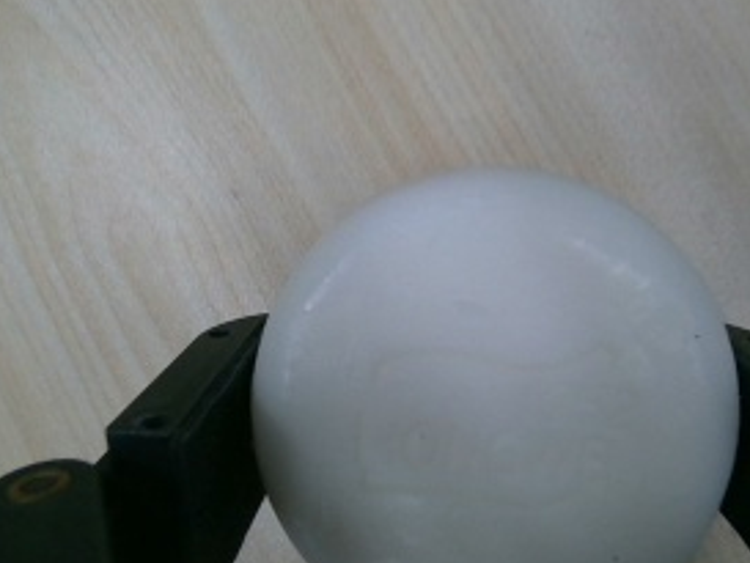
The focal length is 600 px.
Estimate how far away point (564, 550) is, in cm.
6.7
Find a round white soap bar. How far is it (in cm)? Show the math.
Location: (495, 374)
Endpoints: (254, 403), (734, 403)
Size in the image = 734 − 254 = 480 px
True size ≈ 5.7 cm
Depth = focal length × true size / size in the image = 600 × 5.7 / 480 = 7.1 cm
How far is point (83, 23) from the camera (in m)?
0.121
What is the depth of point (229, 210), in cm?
12.1
